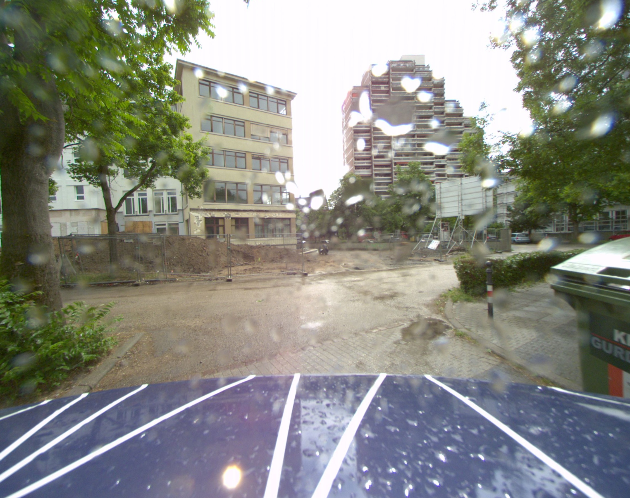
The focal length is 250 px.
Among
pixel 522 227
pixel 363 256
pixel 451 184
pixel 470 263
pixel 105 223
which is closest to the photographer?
pixel 470 263

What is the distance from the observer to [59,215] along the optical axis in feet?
89.4

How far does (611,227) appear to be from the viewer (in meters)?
37.5

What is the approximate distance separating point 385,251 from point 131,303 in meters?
23.3

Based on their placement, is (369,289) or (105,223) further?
(105,223)

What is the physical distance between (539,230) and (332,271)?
5167 cm

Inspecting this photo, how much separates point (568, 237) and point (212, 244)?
49075 mm

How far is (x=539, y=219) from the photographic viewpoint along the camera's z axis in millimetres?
42556

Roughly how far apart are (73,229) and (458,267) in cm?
3796

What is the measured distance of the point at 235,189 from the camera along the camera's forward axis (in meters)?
35.4

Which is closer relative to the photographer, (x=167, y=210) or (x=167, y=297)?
(x=167, y=297)

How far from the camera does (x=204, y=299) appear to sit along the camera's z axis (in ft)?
25.5

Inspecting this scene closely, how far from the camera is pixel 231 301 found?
7447mm

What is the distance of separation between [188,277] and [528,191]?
48.8 ft

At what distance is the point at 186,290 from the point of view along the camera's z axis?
30.1 ft

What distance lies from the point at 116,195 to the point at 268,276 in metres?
31.1

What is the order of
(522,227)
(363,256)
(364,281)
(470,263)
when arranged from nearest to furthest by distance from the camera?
(470,263), (364,281), (363,256), (522,227)

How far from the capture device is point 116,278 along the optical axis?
1021 centimetres

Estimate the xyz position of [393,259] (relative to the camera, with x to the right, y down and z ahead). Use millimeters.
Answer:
(5399, 767, 18394)

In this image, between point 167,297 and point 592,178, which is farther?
point 592,178

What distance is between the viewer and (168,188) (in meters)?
31.4

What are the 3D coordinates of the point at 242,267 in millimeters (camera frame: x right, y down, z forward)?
(-4939, 1213, 16665)

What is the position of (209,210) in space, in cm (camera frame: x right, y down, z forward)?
(-1204, -437, 2795)
